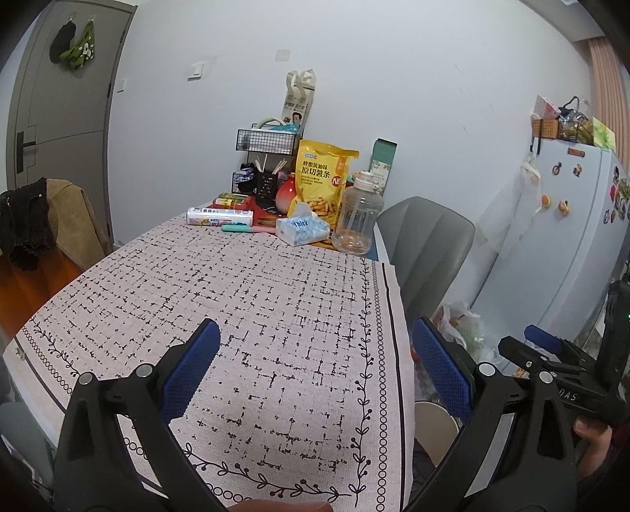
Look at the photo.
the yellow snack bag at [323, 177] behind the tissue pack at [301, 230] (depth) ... 5.4 in
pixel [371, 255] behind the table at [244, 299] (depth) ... 11.1 in
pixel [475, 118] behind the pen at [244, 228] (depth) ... 5.9 in
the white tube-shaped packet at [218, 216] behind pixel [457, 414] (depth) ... 23.6 in
